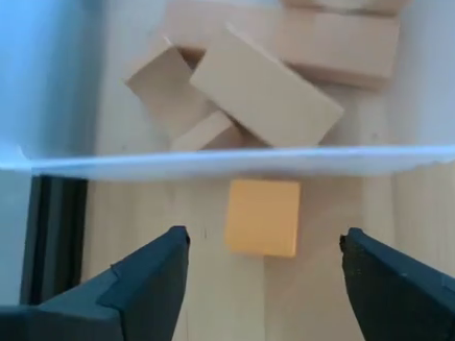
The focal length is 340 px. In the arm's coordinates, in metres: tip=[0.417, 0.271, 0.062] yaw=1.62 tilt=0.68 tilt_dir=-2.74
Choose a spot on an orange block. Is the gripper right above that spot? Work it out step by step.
Orange block: at (263, 208)
Where the gripper would land: (279, 251)
Offset right in the image ≈ -0.005 m
Offset up in the image ≈ 0.017 m
Image right, in the arm's axes = (cos(yaw), sin(yaw)) = (cos(1.62), sin(1.62)) = (-0.049, 0.999)
Image up, in the arm's axes = (-sin(yaw), cos(yaw)) = (-0.999, -0.049)
Move = offset right × image right + offset up × image up = -0.005 × (-0.049, 0.999) + 0.017 × (-0.999, -0.049) = (-0.017, -0.006) m
New position = tip + move = (0.417, 0.271) + (-0.017, -0.006) = (0.400, 0.265) m
Length of the move = √((-0.017)² + (-0.006)²) = 0.018 m
Lined up (within 0.02 m)? 0.018 < 0.02, so yes
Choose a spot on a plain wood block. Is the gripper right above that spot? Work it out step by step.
Plain wood block: at (334, 46)
Where the gripper would land: (279, 251)
Offset right in the image ≈ 0.030 m
Offset up in the image ≈ 0.095 m
Image right, in the arm's axes = (cos(yaw), sin(yaw)) = (cos(1.62), sin(1.62)) = (-0.049, 0.999)
Image up, in the arm's axes = (-sin(yaw), cos(yaw)) = (-0.999, -0.049)
Move = offset right × image right + offset up × image up = 0.030 × (-0.049, 0.999) + 0.095 × (-0.999, -0.049) = (-0.096, 0.025) m
New position = tip + move = (0.417, 0.271) + (-0.096, 0.025) = (0.321, 0.296) m
Length of the move = √((-0.096)² + 0.025²) = 0.099 m
Lined up (within 0.02 m)? 0.099 ≥ 0.02, so no
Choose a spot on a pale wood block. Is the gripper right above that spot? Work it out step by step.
Pale wood block: at (176, 104)
Where the gripper would land: (279, 251)
Offset right in the image ≈ -0.049 m
Offset up in the image ≈ 0.075 m
Image right, in the arm's axes = (cos(yaw), sin(yaw)) = (cos(1.62), sin(1.62)) = (-0.049, 0.999)
Image up, in the arm's axes = (-sin(yaw), cos(yaw)) = (-0.999, -0.049)
Move = offset right × image right + offset up × image up = -0.049 × (-0.049, 0.999) + 0.075 × (-0.999, -0.049) = (-0.073, -0.053) m
New position = tip + move = (0.417, 0.271) + (-0.073, -0.053) = (0.344, 0.218) m
Length of the move = √((-0.073)² + (-0.053)²) = 0.090 m
Lined up (within 0.02 m)? 0.090 ≥ 0.02, so no
